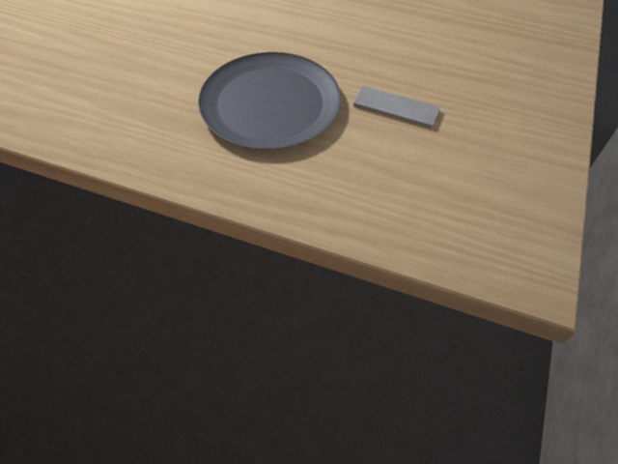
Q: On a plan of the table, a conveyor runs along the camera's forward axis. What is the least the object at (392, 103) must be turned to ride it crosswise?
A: 23°
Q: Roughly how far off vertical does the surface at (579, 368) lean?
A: 0°
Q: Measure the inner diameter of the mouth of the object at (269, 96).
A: 16.1 cm
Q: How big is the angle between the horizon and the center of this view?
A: 56°
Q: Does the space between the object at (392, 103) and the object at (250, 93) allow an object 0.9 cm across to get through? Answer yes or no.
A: yes
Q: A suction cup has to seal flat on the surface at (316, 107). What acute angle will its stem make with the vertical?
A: 0°
